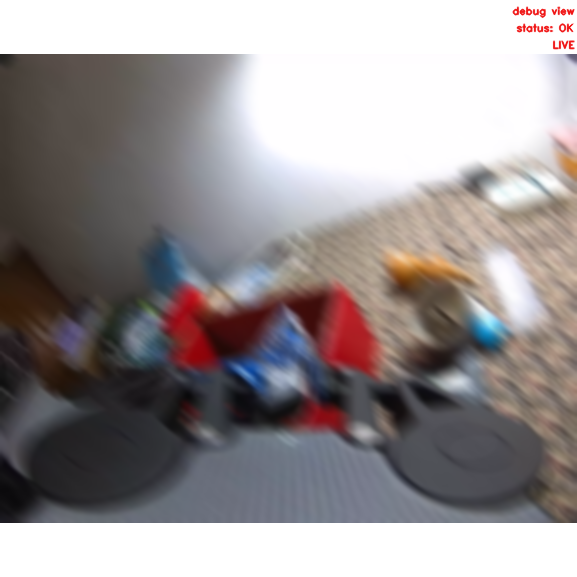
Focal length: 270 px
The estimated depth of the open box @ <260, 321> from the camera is 40.1 centimeters.
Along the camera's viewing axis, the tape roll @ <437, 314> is 32.0 centimeters out.
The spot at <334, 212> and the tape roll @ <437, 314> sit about 46.0 centimeters from each other.
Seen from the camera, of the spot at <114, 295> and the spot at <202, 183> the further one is the spot at <114, 295>.
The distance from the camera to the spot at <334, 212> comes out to 70.3 centimeters.
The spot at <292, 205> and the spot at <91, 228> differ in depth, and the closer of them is the spot at <292, 205>.
